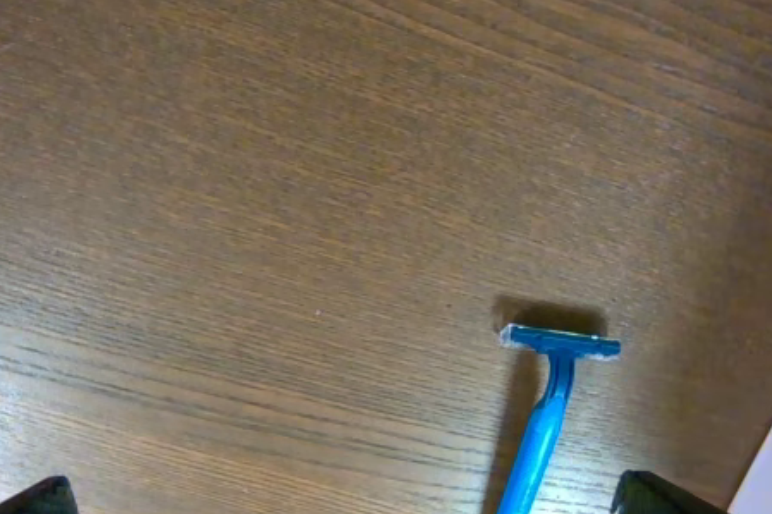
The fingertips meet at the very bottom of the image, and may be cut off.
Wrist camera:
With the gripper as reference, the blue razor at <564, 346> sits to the right.
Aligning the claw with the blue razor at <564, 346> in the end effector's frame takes 0.078m to the right and 0.031m down.
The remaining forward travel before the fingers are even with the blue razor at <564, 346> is 0.107m.
